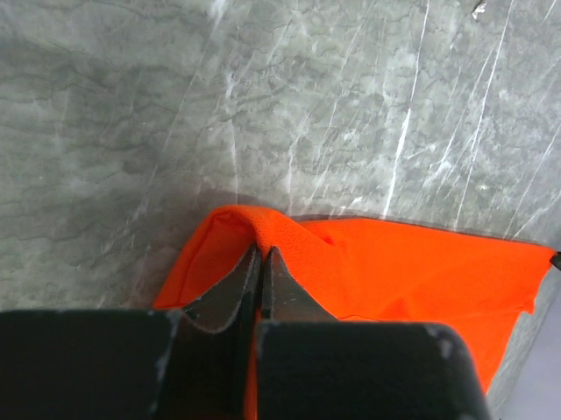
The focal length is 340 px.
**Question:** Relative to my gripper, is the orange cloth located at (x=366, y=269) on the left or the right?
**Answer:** Right.

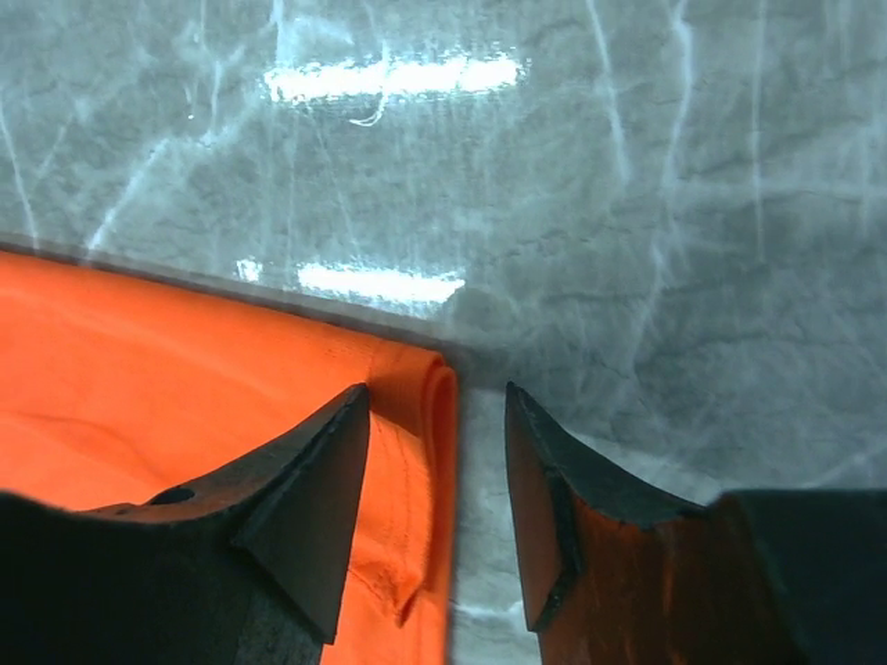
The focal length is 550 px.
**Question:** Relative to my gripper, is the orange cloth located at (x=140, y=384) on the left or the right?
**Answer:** Left.

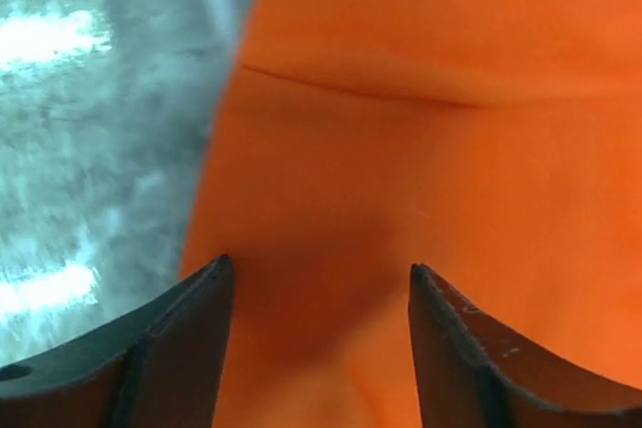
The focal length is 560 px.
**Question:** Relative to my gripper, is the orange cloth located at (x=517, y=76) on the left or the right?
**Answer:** Right.

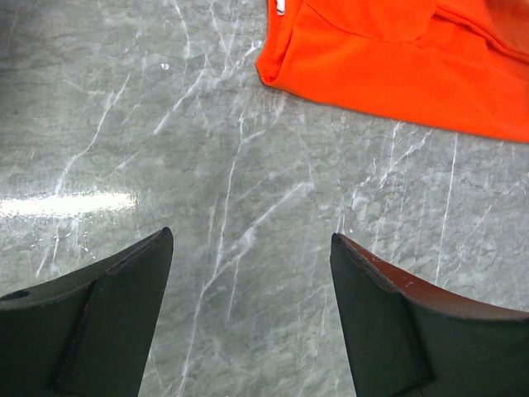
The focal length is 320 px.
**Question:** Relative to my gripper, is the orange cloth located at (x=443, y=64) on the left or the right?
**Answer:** Right.

